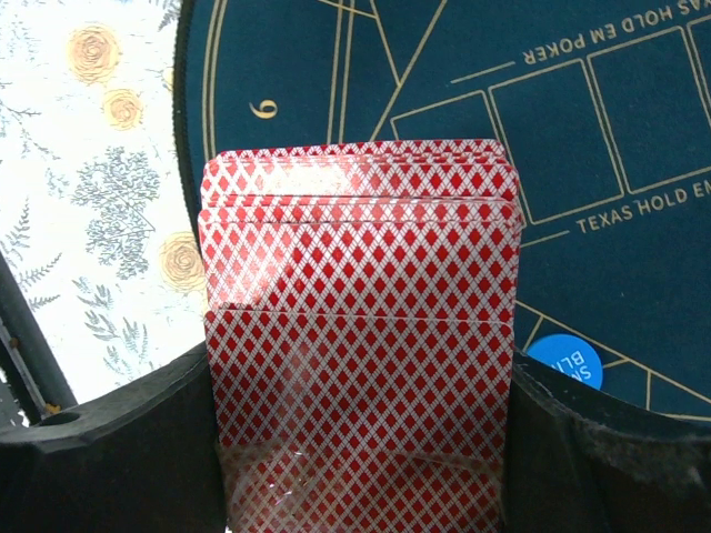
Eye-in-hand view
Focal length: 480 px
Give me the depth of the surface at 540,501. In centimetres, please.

8.0

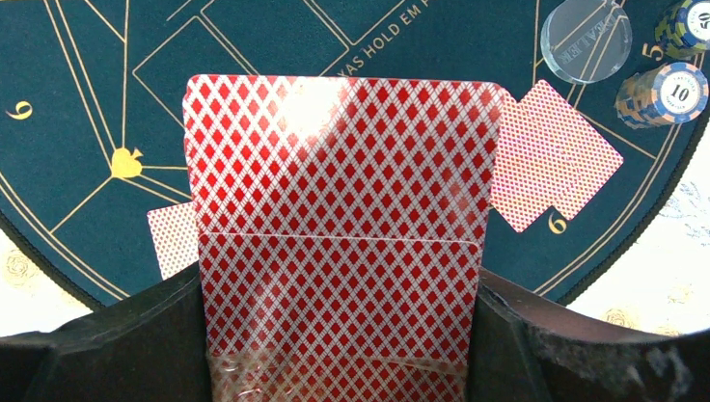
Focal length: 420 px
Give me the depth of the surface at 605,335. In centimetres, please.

6.5

